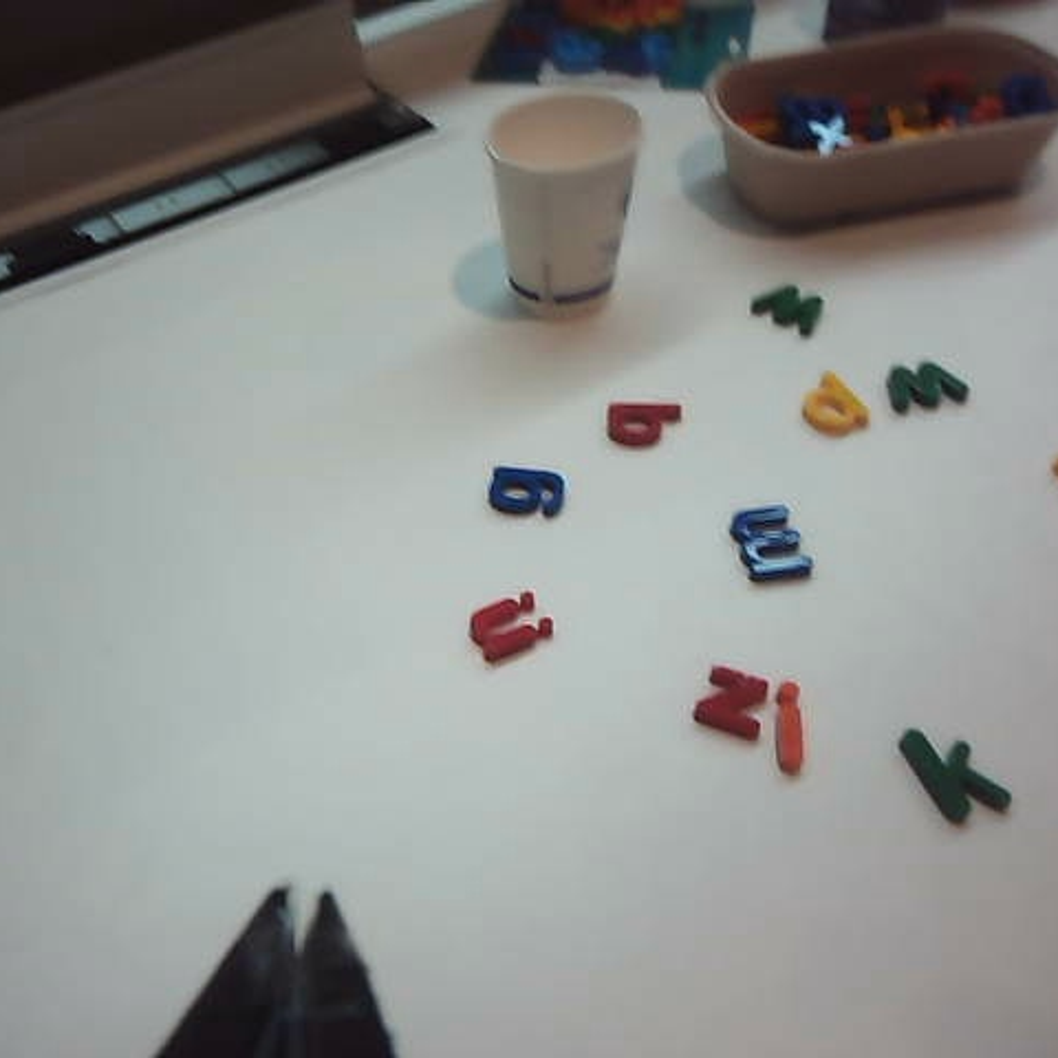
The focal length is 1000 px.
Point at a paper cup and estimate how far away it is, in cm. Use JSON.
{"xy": [560, 148], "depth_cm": 48.6}
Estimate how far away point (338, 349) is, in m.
0.51
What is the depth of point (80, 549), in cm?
43.0
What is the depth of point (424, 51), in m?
0.72
